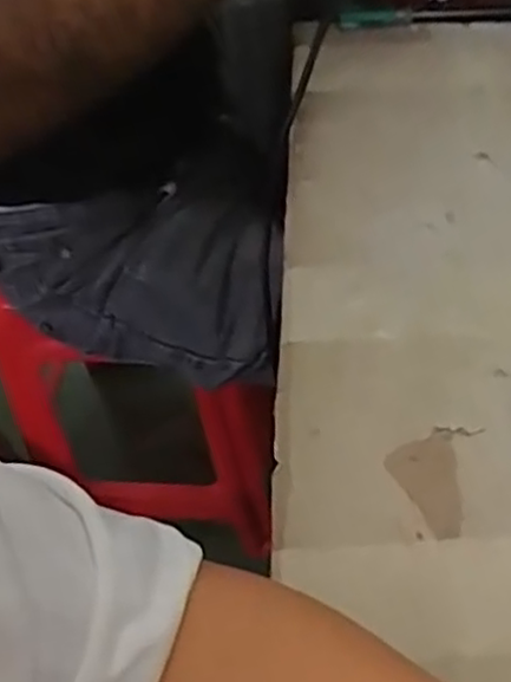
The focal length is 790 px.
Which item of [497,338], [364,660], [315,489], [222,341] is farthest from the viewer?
[222,341]

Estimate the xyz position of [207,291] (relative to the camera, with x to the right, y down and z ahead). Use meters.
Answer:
(-0.036, -0.038, 0.654)

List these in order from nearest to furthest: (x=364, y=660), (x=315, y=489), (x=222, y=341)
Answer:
(x=364, y=660) < (x=315, y=489) < (x=222, y=341)

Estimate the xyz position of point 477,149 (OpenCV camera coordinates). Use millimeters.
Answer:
(143, -122, 505)

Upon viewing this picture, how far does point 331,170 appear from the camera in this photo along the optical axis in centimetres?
51.6

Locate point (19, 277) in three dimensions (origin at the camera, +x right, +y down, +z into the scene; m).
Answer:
(-0.200, -0.052, 0.732)

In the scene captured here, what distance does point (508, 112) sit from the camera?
1.723 feet

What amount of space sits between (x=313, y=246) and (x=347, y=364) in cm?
9.3

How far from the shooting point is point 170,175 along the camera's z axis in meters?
0.702

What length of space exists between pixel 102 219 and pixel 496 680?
49.1 cm

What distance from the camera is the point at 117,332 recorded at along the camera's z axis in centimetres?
71.1

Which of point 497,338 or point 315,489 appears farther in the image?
point 497,338

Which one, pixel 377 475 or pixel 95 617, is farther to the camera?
pixel 377 475

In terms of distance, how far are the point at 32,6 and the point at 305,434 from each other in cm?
25.8

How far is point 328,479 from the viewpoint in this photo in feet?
1.251

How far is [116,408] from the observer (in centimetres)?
136.1

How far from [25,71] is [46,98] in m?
0.029

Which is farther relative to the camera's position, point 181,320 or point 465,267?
point 181,320

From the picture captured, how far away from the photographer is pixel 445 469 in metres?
0.377

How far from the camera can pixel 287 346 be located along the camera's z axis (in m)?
0.432

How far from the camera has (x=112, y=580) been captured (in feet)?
0.922

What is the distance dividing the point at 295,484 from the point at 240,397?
26.13 inches

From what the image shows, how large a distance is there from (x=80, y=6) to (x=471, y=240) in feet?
0.818
